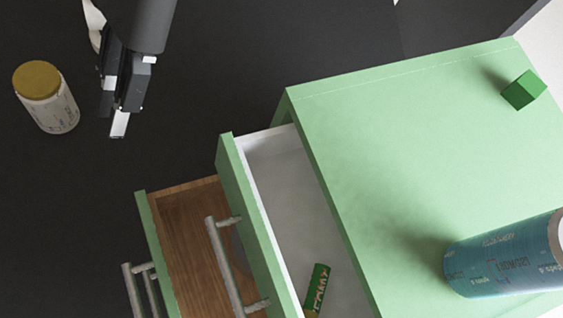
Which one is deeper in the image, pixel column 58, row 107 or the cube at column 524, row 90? pixel column 58, row 107
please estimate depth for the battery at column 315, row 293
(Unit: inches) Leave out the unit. 17.3
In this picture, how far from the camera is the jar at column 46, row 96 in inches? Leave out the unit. 26.6
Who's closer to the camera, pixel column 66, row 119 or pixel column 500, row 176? pixel column 500, row 176
